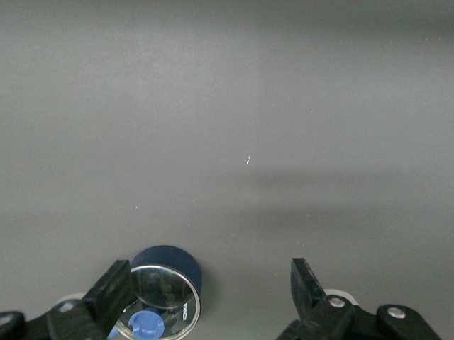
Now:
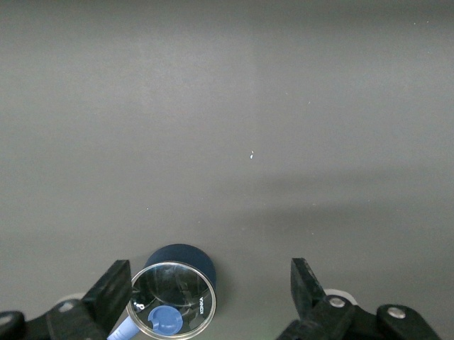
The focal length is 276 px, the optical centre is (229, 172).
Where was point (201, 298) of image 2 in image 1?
[185, 304]
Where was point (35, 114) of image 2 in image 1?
[23, 100]
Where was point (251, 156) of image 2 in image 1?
[247, 162]
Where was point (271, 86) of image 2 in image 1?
[273, 91]
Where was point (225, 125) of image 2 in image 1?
[223, 127]
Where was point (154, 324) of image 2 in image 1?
[135, 329]
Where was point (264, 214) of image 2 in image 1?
[256, 221]
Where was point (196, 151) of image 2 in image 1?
[190, 152]
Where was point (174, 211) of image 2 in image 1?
[164, 212]
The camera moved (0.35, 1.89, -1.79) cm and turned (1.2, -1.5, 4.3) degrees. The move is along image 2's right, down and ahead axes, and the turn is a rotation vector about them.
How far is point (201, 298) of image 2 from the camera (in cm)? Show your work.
Same point in image 1: (185, 304)
Lens distortion: small
Without the rotation = (185, 304) rotated by (-1.2, 1.5, -4.3) degrees = (202, 313)
Disparity in y = 313 - 298 = 15 px
Pixels from centre = 313 - 172 = 141 px
Depth = (focal length · move down - pixels from centre · move ahead) / disparity = (276 · 1.89 - 141 · (-1.79)) / 15 = (521.64 - (-252.39)) / 15 = 774.03 / 15 = 51.6 cm
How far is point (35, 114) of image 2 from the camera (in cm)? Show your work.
Same point in image 1: (23, 100)
Lens distortion: small
Without the rotation = (23, 100) rotated by (-1.2, 1.5, -4.3) degrees = (30, 122)
Disparity in y = 122 - 114 = 8 px, too small to triangulate
Depth ≈ 53.1 cm
